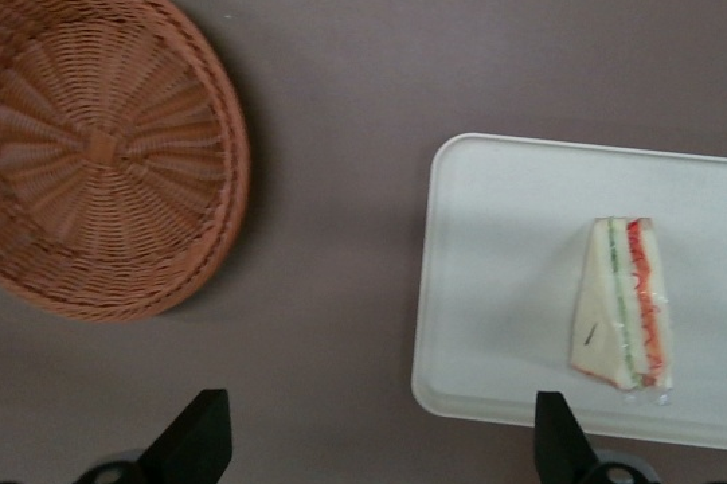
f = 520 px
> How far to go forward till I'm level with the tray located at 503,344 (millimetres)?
306 millimetres
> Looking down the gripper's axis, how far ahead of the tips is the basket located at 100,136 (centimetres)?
31.2 centimetres
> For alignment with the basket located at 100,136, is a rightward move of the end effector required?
nope
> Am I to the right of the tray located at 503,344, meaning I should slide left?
nope
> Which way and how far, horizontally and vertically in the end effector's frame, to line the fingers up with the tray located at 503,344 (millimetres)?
right: 86 millimetres and down: 106 millimetres
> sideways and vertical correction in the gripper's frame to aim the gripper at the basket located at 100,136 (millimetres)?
left: 273 millimetres and up: 85 millimetres
